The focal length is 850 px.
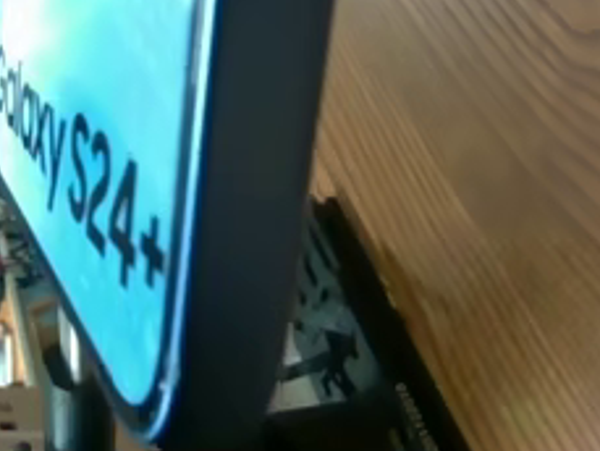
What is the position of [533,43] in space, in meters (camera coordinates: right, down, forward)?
(0.095, -0.077, 0.385)

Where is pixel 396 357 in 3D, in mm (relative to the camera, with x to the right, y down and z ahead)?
(47, 68, 462)

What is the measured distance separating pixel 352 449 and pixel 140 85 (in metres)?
0.387

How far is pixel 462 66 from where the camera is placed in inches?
16.73

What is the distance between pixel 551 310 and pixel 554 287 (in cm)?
1.0

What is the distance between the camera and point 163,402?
0.172 ft

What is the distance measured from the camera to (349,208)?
51.7 cm

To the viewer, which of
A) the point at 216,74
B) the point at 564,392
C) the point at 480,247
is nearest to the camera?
the point at 216,74

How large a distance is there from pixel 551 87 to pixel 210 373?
1.147 ft

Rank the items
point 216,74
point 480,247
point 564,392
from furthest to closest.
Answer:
point 480,247, point 564,392, point 216,74

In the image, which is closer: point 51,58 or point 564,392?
point 51,58

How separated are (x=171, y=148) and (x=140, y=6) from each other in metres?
0.011

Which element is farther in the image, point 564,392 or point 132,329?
point 564,392

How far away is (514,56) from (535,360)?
0.431ft

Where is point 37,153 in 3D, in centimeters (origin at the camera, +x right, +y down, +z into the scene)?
(-2.6, -0.7, 8.2)

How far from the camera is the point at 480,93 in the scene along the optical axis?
0.414 m

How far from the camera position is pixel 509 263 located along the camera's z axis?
407 mm

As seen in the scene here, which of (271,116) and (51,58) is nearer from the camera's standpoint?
(271,116)

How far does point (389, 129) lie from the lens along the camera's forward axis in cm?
47.8

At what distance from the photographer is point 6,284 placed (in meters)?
1.889

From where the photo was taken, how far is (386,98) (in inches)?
18.83

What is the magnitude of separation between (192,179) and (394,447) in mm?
403

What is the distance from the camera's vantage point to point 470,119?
42.2 centimetres
